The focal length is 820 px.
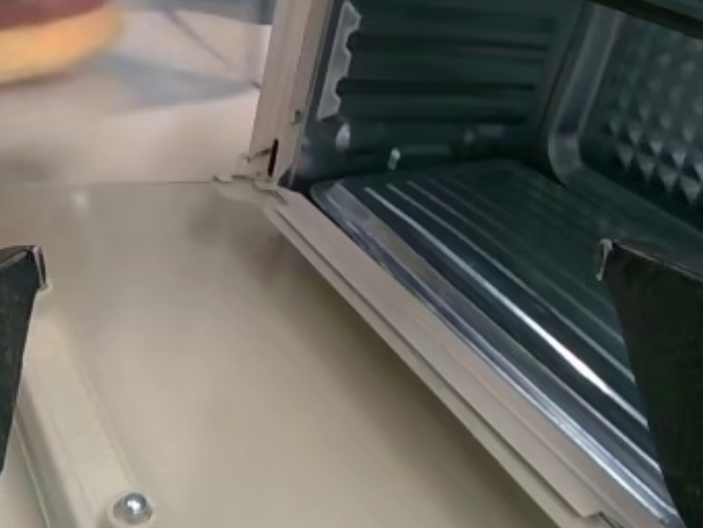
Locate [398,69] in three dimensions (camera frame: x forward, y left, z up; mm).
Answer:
(393, -23, 95)

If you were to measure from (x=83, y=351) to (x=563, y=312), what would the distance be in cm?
19.8

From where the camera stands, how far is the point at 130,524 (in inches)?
8.81

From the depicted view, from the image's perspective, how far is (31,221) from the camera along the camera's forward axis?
40.0cm

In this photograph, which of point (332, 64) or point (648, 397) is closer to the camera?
point (648, 397)

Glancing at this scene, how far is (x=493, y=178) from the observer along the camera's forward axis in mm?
455

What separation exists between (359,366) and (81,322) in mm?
119

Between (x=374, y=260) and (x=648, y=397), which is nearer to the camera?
(x=648, y=397)

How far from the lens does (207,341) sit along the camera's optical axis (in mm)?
349

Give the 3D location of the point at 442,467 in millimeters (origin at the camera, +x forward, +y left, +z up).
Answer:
(301, -32, -72)

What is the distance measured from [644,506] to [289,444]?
0.392 ft

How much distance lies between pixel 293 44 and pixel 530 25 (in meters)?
0.151

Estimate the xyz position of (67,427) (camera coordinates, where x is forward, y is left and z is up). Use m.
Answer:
(0.257, 0.091, -0.052)

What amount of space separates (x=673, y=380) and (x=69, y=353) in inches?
9.65

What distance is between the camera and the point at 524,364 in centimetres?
31.0

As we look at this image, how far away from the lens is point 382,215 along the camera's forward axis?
0.391 m

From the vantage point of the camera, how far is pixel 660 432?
3.56 inches

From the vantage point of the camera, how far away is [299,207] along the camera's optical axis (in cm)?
37.4

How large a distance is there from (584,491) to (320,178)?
7.71 inches

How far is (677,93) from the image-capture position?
1.439 feet
